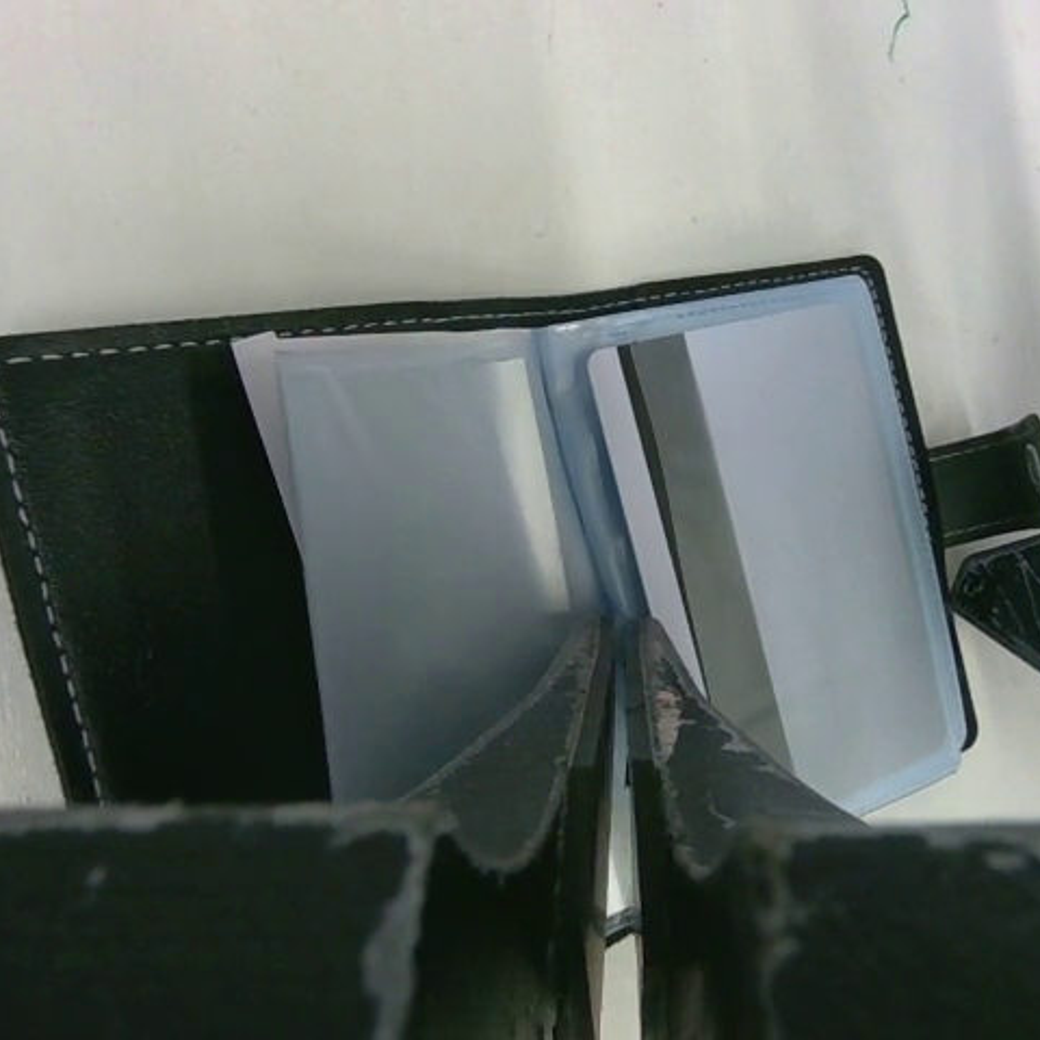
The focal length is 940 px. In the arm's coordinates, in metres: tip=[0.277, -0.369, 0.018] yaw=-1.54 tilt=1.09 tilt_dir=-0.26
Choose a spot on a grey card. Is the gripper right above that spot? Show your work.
Grey card: pixel (705, 553)
Going straight down, the gripper lands at: (594, 640)
Gap right in the image ~ 0.014 m
Gap up in the image ~ 0.014 m
Image right, in the arm's axes = (cos(yaw), sin(yaw)) = (cos(-1.54), sin(-1.54)) = (0.031, -1.000)
Image up, in the arm's axes = (-sin(yaw), cos(yaw)) = (1.000, 0.031)
Move = gap right * image right + gap up * image up = 0.014 * (0.031, -1.000) + 0.014 * (1.000, 0.031) = (0.014, -0.014) m
New position = tip + move = (0.277, -0.369) + (0.014, -0.014) = (0.291, -0.383) m
Distance to move = sqrt(0.014**2 + (-0.014)**2) = 0.01980 m
Lined up (within 0.02 m)? 0.01980 < 0.02, so yes
